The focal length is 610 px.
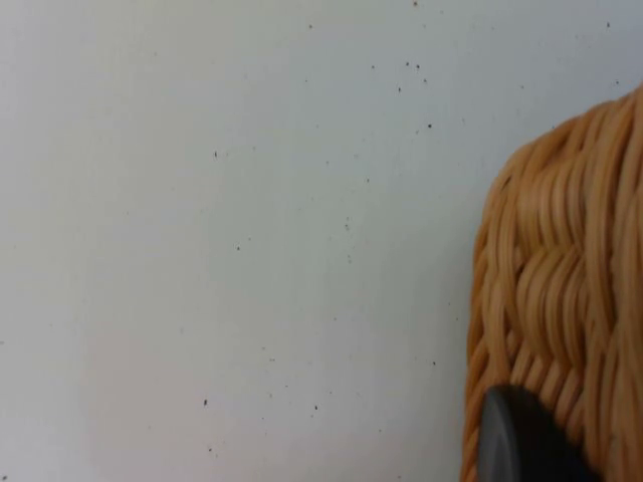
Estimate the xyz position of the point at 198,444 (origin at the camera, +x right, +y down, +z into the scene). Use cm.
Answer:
(-3.6, 5.5, 17.6)

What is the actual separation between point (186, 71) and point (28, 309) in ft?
0.247

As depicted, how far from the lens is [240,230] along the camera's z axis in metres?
0.179

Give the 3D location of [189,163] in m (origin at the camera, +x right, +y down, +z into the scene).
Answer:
(-0.038, -0.025, 0.172)

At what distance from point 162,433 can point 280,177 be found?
0.080 meters

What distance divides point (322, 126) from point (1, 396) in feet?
0.371

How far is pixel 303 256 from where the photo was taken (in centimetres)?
18.4

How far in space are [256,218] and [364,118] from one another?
4.5 centimetres

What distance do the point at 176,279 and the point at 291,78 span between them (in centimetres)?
6.8

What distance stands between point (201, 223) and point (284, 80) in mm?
49

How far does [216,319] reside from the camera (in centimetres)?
17.7

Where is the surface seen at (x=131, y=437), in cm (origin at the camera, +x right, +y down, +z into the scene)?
(-5.3, 5.1, 17.1)

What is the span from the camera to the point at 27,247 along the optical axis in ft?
0.513

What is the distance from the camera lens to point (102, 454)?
0.168m

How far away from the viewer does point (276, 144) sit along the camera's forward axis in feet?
0.593

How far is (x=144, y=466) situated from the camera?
6.77 inches

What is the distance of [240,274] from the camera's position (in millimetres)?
179

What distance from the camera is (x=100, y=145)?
16.2 cm
